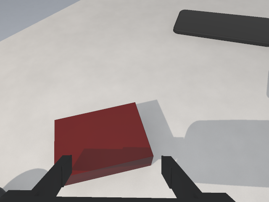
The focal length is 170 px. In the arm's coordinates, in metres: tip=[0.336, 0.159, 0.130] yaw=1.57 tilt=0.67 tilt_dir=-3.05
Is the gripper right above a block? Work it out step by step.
Block: pixel (102, 142)
Going straight down, the gripper lands at: (119, 173)
Gap right in the picture ≈ -0.014 m
Gap up in the picture ≈ 0.022 m
Picture right, in the arm's axes = (cos(yaw), sin(yaw)) = (cos(1.57), sin(1.57)) = (0.001, 1.000)
Picture up, in the arm's axes = (-sin(yaw), cos(yaw)) = (-1.000, 0.001)
Move = gap right × picture right + gap up × picture up = -0.014 × (0.001, 1.000) + 0.022 × (-1.000, 0.001) = (-0.022, -0.014) m
New position = tip + move = (0.336, 0.159) + (-0.022, -0.014) = (0.314, 0.145) m
Length of the move = √((-0.022)² + (-0.014)²) = 0.026 m
Lined up (within 0.02 m)? 0.026 ≥ 0.02, so no
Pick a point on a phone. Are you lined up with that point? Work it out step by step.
Phone: pixel (227, 27)
Going straight down, the gripper lands at: (119, 173)
Gap right in the picture ≈ 0.184 m
Gap up in the picture ≈ 0.229 m
Picture right, in the arm's axes = (cos(yaw), sin(yaw)) = (cos(1.57), sin(1.57)) = (0.001, 1.000)
Picture up, in the arm's axes = (-sin(yaw), cos(yaw)) = (-1.000, 0.001)
Move = gap right × picture right + gap up × picture up = 0.184 × (0.001, 1.000) + 0.229 × (-1.000, 0.001) = (-0.229, 0.184) m
New position = tip + move = (0.336, 0.159) + (-0.229, 0.184) = (0.107, 0.343) m
Length of the move = √((-0.229)² + 0.184²) = 0.294 m
Lined up (within 0.02 m)? 0.294 ≥ 0.02, so no
